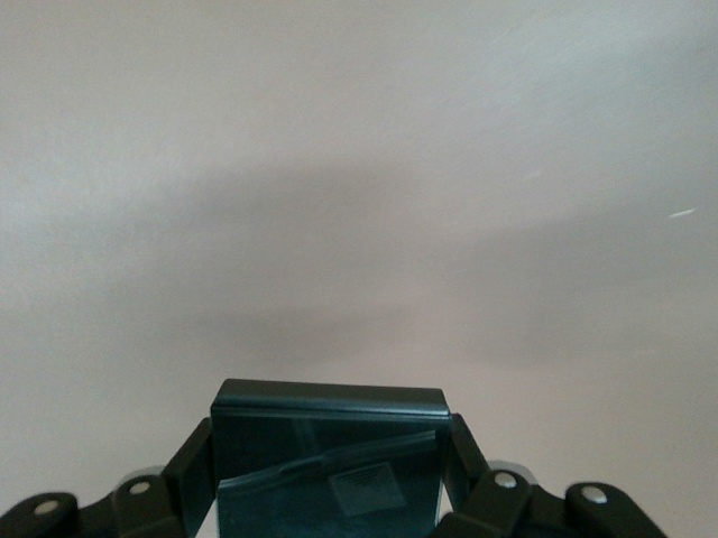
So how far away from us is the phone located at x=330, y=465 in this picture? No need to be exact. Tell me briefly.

The camera sees the phone located at x=330, y=465 at a depth of 13 cm.

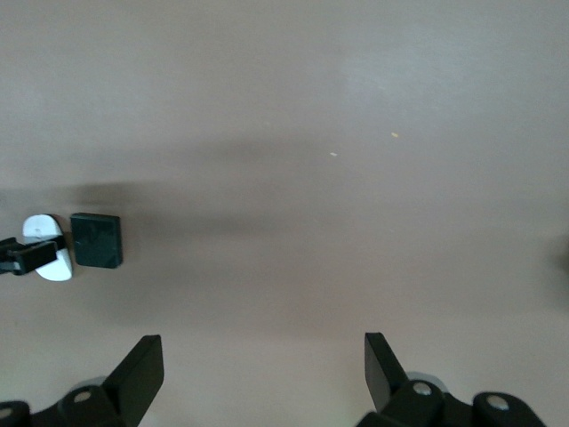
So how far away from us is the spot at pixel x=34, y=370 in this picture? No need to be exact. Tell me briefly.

The camera sees the spot at pixel x=34, y=370 at a depth of 64 cm.

